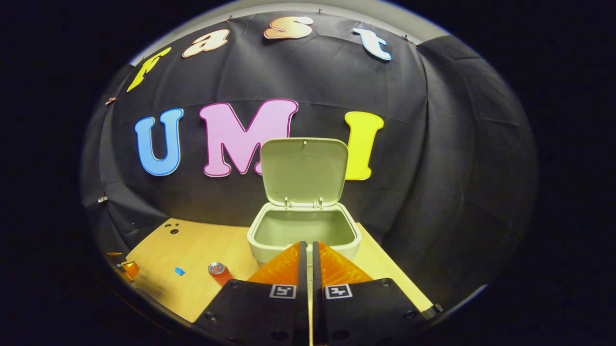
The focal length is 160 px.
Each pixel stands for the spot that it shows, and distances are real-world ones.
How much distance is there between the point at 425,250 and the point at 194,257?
3.332 feet

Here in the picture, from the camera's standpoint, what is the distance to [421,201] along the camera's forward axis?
0.579 m

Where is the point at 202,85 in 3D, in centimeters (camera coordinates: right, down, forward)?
(-37.8, -37.3, 35.4)

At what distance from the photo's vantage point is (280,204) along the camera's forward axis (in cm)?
37.0

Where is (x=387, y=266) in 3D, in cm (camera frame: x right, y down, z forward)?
(28.0, 35.5, 40.5)

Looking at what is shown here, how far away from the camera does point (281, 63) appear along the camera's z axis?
38.5 cm

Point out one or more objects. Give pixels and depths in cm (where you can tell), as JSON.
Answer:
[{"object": "bin", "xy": [304, 229]}, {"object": "raised lid", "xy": [304, 170], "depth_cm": 34.4}]

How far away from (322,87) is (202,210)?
2.508ft

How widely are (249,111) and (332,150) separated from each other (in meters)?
0.324

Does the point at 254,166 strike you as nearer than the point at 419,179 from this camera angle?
Yes

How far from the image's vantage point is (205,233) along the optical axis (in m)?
0.579

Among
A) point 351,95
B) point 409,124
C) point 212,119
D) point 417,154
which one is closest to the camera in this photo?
point 212,119

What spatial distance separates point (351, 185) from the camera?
0.611 metres

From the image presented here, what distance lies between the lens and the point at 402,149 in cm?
57.3

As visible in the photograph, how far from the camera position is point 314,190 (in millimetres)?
368

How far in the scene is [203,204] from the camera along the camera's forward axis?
1.877 ft

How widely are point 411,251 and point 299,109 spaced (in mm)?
898

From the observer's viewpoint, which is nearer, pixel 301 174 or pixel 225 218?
pixel 301 174
